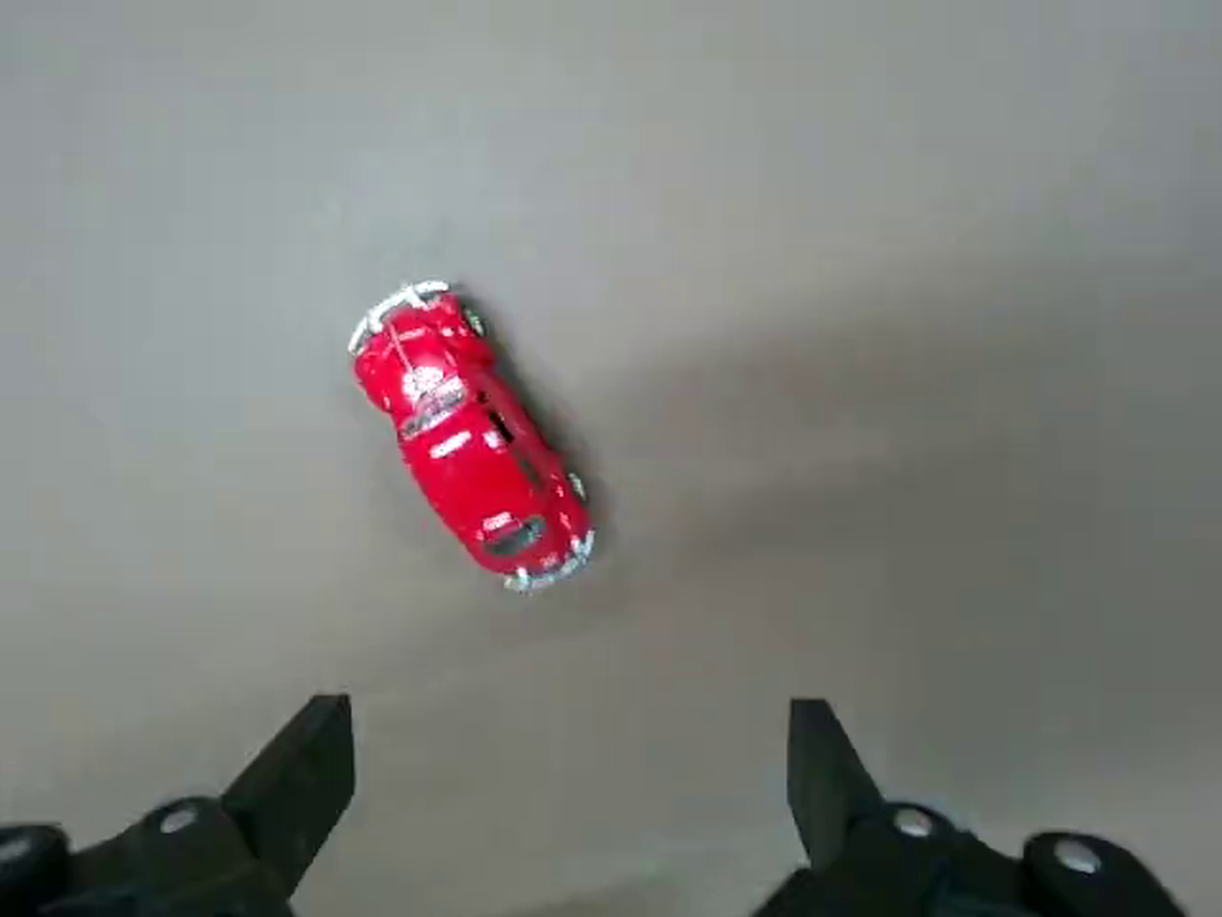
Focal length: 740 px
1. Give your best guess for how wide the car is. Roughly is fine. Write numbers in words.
Five centimetres.
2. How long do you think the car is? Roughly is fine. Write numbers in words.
Twelve centimetres.
